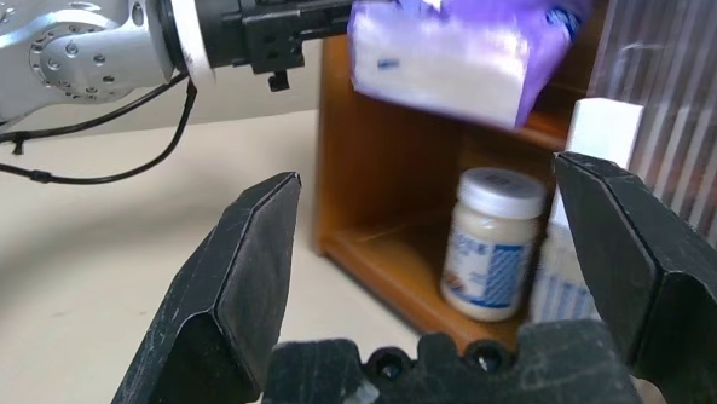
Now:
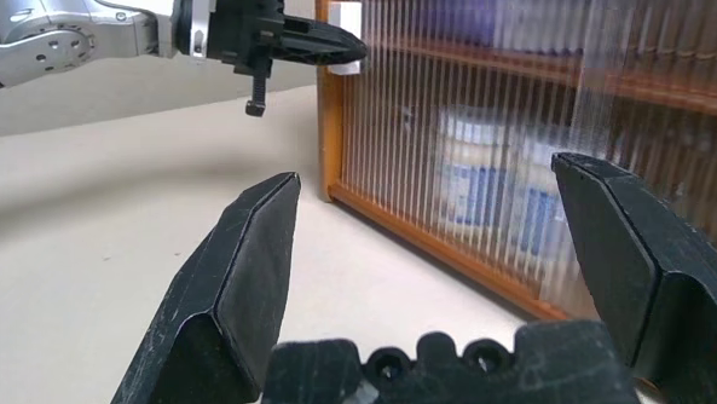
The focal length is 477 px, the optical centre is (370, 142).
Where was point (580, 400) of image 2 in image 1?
on the gripper
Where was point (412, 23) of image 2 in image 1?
hidden
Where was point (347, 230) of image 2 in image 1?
[340, 290]
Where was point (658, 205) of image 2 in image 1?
on the gripper
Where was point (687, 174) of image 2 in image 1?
out of view
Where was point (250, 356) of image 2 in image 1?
on the gripper
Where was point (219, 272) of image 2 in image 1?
on the gripper
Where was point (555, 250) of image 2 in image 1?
hidden
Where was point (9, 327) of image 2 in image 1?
out of view
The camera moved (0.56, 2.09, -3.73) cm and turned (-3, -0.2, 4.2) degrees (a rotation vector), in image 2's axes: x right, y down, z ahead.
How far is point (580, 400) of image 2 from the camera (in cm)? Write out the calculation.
In image 1: it moves with the camera, so can't triangulate
Estimated depth: about 5.2 cm
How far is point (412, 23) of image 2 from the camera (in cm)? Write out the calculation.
In image 1: hidden, so can't triangulate
Estimated depth: about 31.6 cm
